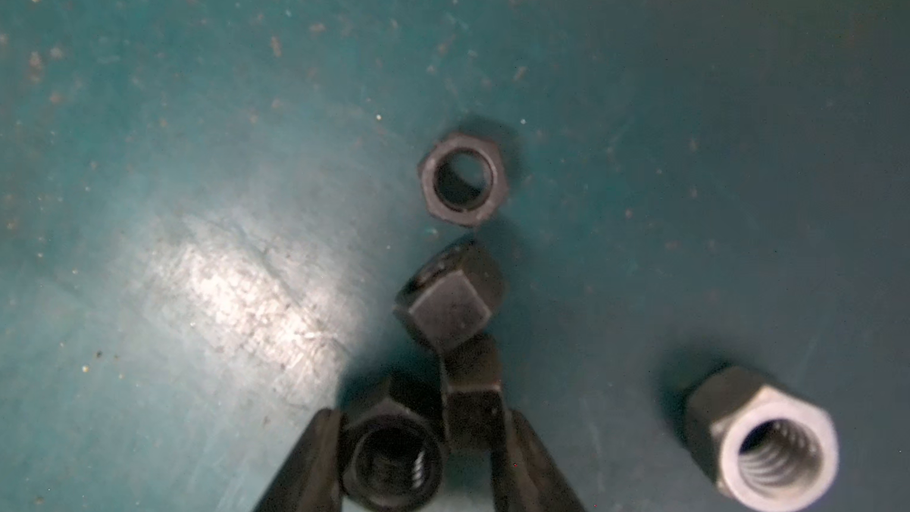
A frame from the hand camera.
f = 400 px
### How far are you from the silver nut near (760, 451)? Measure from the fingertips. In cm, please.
8

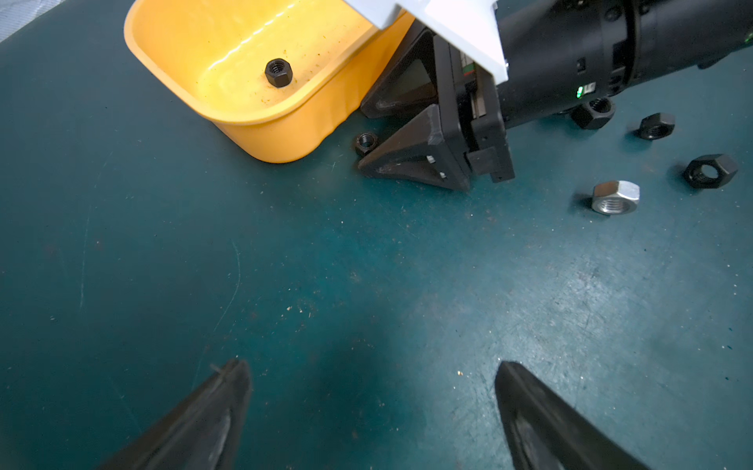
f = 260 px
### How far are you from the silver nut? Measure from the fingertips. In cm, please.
19

